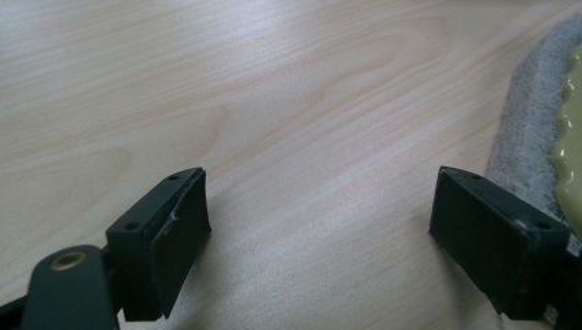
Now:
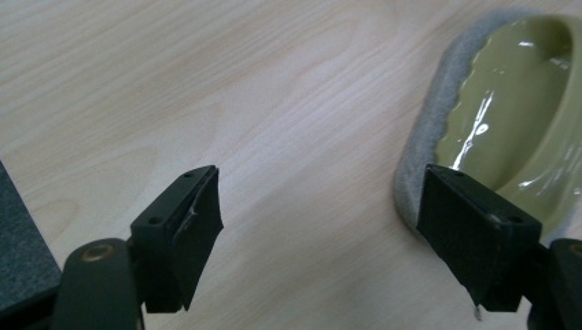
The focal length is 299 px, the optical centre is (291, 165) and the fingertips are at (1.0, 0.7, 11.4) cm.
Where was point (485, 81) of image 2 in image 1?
out of view
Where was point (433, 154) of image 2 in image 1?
[548, 162]
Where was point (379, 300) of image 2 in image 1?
out of view
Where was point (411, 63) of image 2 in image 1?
[474, 80]
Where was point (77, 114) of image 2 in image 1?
[47, 105]
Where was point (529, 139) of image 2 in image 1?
out of view
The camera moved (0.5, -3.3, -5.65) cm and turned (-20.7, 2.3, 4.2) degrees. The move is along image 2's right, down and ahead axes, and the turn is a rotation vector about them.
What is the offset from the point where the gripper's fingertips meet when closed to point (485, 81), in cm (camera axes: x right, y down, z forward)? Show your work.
In image 1: out of view, so can't triangulate
Depth ≈ 14.5 cm
Right of the camera = (x − centre x) × depth / focal length = (485 − 291) × 14.5 / 299 = 9.4 cm
Down from the camera = (y − centre y) × depth / focal length = (81 − 165) × 14.5 / 299 = -4.1 cm
From the fingertips = (right, down, depth) − fingertips = (9.4, -4.1, 14.5) − (1.0, 0.7, 11.4) = (8.4, -4.8, 3.1) cm
Would the fingertips close on that exact spot? no
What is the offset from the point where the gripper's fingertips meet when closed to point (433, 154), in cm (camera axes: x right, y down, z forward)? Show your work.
In image 1: (548, 162)
Lens distortion: small
Corrected for the turn = (548, 162) rotated by (20.7, -2.3, -4.2) degrees = (543, 31)
Shift in y = 31 − 154 = -123 px
Pixels from centre = 31 − 165 = -134 px
Depth = (focal length × move down − pixels from centre × move ahead) / shift = (299 × (-3.3) − (-134) × (-5.65)) / (-123) = (-986.7 − 757.1) / (-123) = -1743.8 / (-123) = 14.2 cm
Right of the camera = (x − centre x) × depth / focal length = (433 − 291) × 14.2 / 299 = 6.7 cm
Down from the camera = (y − centre y) × depth / focal length = (154 − 165) × 14.2 / 299 = -0.5 cm
From the fingertips = (right, down, depth) − fingertips = (6.7, -0.5, 14.2) − (1.0, 0.7, 11.4) = (5.7, -1.2, 2.8) cm
Would the fingertips close on that exact spot? no
